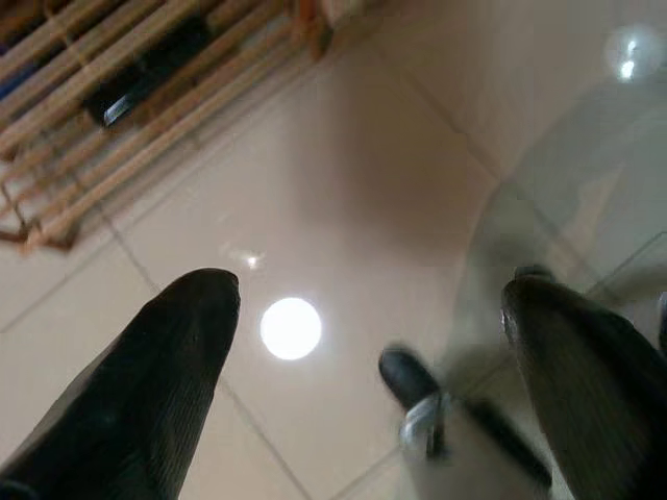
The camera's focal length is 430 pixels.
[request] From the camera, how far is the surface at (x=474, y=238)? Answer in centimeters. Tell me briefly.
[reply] The surface at (x=474, y=238) has a depth from the camera of 69.4 centimeters.
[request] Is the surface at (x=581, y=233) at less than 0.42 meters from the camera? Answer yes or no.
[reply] no
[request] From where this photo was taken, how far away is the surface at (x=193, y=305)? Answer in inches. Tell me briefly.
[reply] The surface at (x=193, y=305) sits 3.0 inches from the camera.
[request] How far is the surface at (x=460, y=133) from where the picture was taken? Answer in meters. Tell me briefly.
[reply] The distance between the lens and the surface at (x=460, y=133) is 0.767 meters.
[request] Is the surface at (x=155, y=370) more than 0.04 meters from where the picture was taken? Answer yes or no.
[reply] yes
